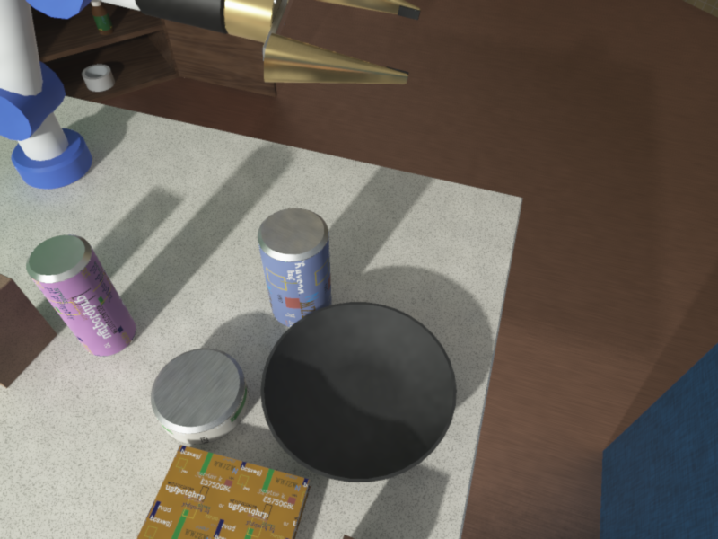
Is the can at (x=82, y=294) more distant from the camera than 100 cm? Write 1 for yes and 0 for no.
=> 0
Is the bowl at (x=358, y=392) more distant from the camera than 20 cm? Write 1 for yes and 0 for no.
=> 1
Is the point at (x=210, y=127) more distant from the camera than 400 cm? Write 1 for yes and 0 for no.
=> 0
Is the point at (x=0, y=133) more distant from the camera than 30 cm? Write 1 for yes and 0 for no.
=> 1
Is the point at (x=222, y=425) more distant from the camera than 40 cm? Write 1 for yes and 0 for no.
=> 1
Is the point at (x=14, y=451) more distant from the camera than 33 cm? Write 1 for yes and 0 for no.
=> 1
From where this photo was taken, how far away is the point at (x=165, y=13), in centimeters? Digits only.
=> 47.1
